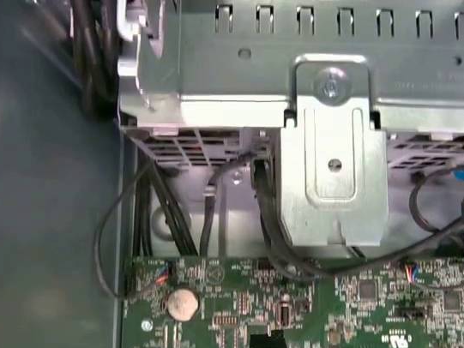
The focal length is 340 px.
In image terms, the vertical direction the green board at (369, 323) must move to reach the metal bracket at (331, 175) is up.
versus the metal bracket, the green board at (369, 323) in camera depth: farther
